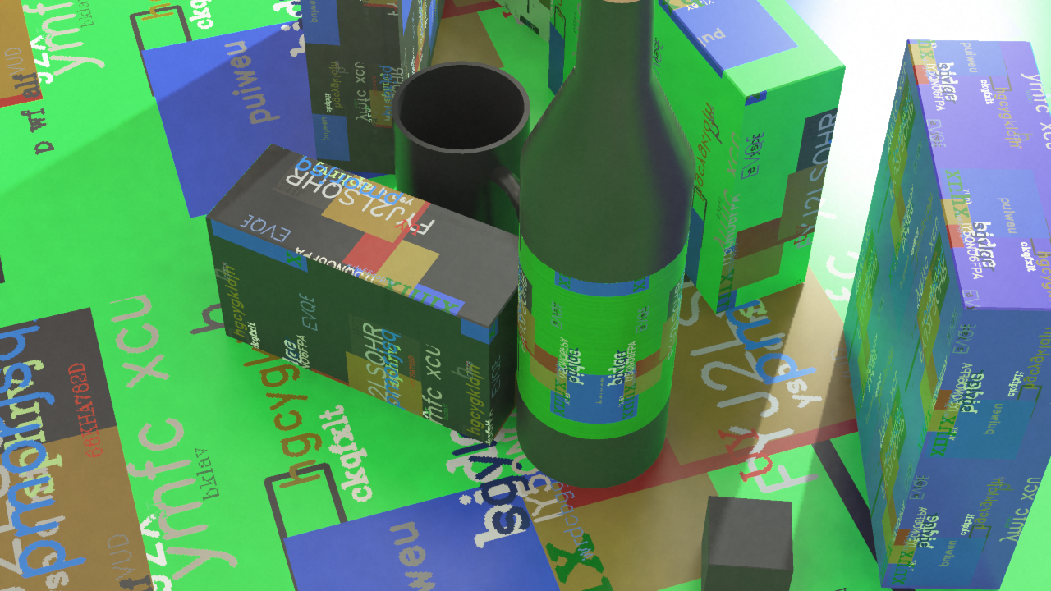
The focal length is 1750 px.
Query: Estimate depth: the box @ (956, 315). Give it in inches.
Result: 27.3 inches
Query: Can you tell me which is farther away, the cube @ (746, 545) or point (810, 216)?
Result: point (810, 216)
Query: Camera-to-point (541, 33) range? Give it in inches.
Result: 43.2 inches
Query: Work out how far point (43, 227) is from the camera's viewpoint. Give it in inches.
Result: 38.7 inches
